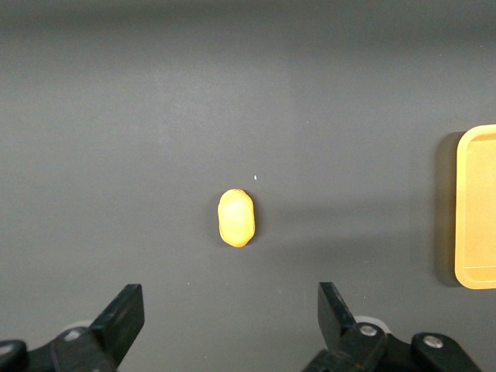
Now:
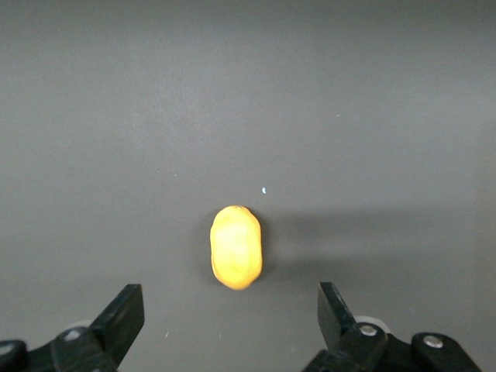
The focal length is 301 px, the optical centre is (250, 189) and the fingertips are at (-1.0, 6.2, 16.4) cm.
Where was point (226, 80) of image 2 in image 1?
[226, 98]
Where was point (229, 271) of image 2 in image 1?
[231, 235]
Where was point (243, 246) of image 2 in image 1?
[241, 217]
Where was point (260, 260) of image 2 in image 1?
[253, 226]
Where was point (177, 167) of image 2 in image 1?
[192, 162]
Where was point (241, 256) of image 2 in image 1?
[239, 224]
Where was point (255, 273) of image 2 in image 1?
[250, 235]
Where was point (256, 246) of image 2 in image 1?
[250, 216]
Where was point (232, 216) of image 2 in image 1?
[232, 196]
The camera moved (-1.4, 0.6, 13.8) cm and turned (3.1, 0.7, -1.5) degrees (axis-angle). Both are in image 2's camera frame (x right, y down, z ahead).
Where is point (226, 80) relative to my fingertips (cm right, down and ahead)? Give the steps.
Same point in image 1: (226, 98)
Lens distortion: small
Corrected for the turn = (226, 98) rotated by (-3.1, -0.7, 1.5) degrees = (225, 115)
Parallax in y = 115 − 80 = 35 px
Pixels from centre = 115 − 189 = -74 px
Depth = (focal length × move down − pixels from centre × move ahead) ÷ parallax = (301 × 0.6 − (-74) × 13.8) ÷ 35 = (180.6 − (-1021.2)) ÷ 35 = 1201.8 ÷ 35 = 34.3 cm
Right of the camera = (x − centre x) × depth ÷ focal length = (226 − 250) × 34.3 ÷ 301 = -2.7 cm
Down from the camera = (y − centre y) × depth ÷ focal length = (80 − 189) × 34.3 ÷ 301 = -12.4 cm
Offset = (right, down, depth) − fingertips = (-2.7, -12.4, 34.3) − (-1.0, 6.2, 16.4) = (-1.7, -18.6, 17.9) cm
Between the fingers? no
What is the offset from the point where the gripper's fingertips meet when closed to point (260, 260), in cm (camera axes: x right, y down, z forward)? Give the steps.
Same point in image 1: (253, 226)
Lens distortion: small
Corrected for the turn = (253, 226) rotated by (-3.1, -0.7, 1.5) degrees = (248, 243)
Parallax in y = 243 − 260 = -17 px
Pixels from centre = 243 − 189 = 54 px
Depth = (focal length × move down − pixels from centre × move ahead) ÷ parallax = (301 × 0.6 − 54 × 13.8) ÷ (-17) = (180.6 − 745.2) ÷ (-17) = -564.6 ÷ (-17) = 33.2 cm
Right of the camera = (x − centre x) × depth ÷ focal length = (260 − 250) × 33.2 ÷ 301 = 1.1 cm
Down from the camera = (y − centre y) × depth ÷ focal length = (260 − 189) × 33.2 ÷ 301 = 7.8 cm
Offset = (right, down, depth) − fingertips = (1.1, 7.8, 33.2) − (-1.0, 6.2, 16.4) = (2.1, 1.6, 16.8) cm
Between the fingers? no
